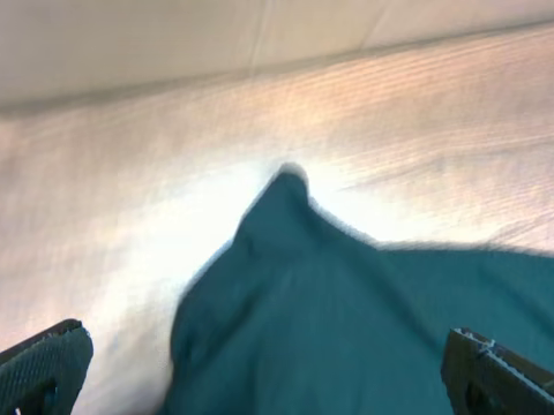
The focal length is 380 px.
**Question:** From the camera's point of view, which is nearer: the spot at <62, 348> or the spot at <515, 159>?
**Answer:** The spot at <62, 348>.

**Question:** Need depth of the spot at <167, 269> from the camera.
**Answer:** 0.360 m.

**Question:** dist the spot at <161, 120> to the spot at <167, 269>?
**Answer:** 0.165 m.

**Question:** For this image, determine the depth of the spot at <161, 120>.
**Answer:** 0.409 m.

